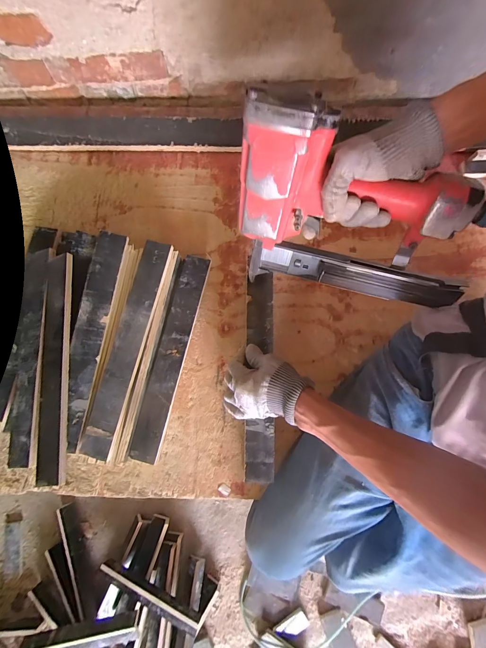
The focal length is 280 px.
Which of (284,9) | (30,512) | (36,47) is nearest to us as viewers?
(284,9)

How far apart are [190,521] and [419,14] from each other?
1.56 metres

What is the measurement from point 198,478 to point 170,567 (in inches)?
33.14

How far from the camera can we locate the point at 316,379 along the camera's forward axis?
0.53 metres

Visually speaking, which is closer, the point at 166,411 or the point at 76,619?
the point at 166,411

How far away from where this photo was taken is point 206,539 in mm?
1093

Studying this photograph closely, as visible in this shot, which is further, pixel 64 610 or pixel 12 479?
pixel 64 610

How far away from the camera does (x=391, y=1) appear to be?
483 mm

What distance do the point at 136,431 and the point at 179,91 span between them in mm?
733

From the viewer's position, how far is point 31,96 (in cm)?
63.7

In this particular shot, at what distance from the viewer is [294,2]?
47.8 cm

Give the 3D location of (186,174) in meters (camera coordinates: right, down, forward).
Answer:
(-0.121, -0.321, 0.603)

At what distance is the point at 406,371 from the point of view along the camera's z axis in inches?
16.11

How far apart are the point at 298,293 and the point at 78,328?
1.319ft

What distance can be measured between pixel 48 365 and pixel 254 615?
1.22 m

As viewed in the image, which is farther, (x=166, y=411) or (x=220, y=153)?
(x=220, y=153)

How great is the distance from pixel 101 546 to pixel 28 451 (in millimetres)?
940

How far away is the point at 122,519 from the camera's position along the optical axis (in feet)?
3.77

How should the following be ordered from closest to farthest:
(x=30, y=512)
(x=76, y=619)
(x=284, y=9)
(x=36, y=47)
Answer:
1. (x=284, y=9)
2. (x=36, y=47)
3. (x=76, y=619)
4. (x=30, y=512)

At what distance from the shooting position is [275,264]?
0.42 metres

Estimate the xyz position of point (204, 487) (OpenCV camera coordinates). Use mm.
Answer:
(-68, 292, 501)

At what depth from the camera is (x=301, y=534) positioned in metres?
0.42

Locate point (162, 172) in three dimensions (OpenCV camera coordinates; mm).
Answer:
(-172, -324, 604)
